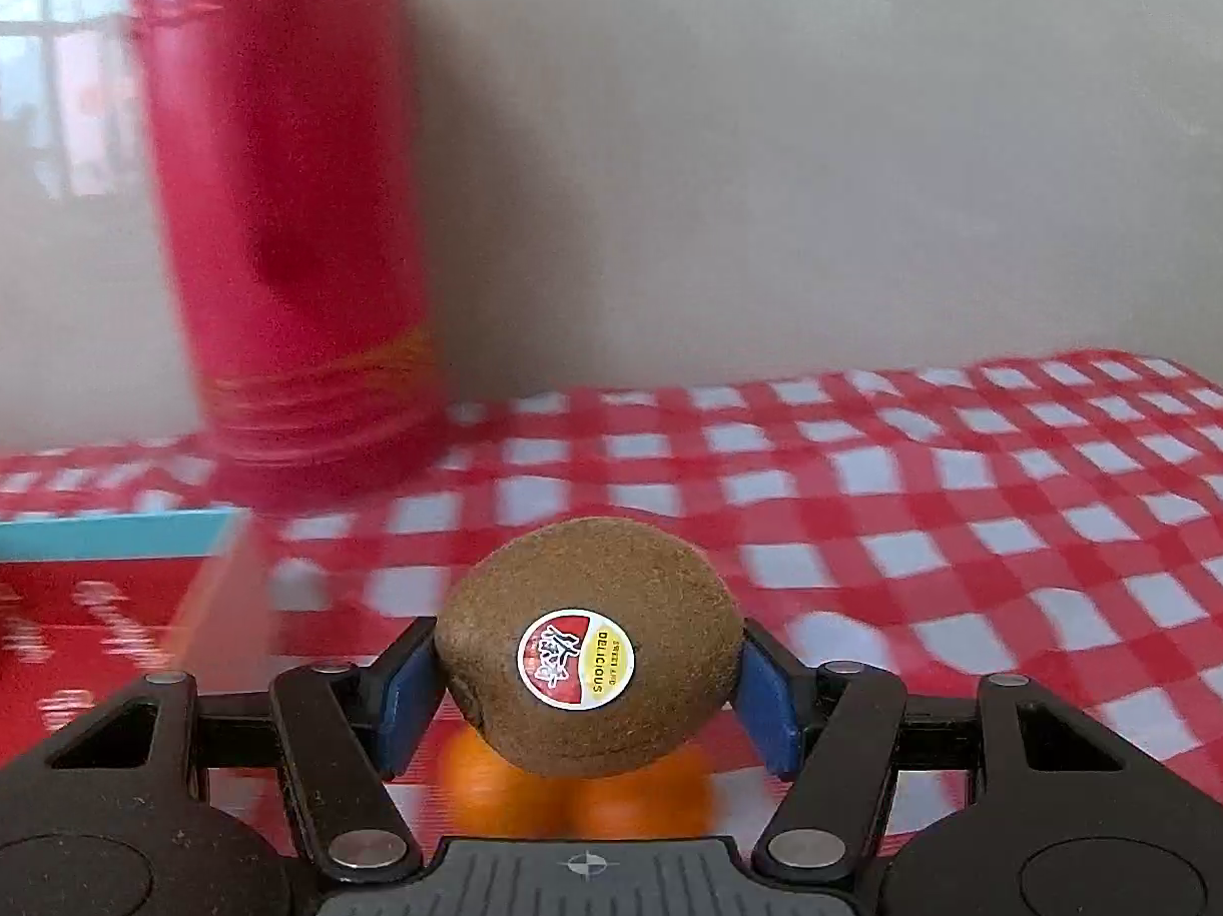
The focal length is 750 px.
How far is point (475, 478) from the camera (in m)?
0.391
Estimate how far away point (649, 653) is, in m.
0.121
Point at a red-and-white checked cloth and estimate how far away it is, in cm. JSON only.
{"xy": [1102, 527], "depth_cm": 30.2}
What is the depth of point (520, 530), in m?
0.344
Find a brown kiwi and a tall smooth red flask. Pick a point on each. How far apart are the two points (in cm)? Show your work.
Brown kiwi: at (618, 621), depth ≈ 12.2 cm
Tall smooth red flask: at (267, 16), depth ≈ 26.0 cm
Offset across the image ≈ 25.7 cm
Depth offset = 26.0 - 12.2 = 13.8 cm
Distance = √(offset across the image² + depth offset²) = √(25.7² + 13.8²) = 29.2 cm
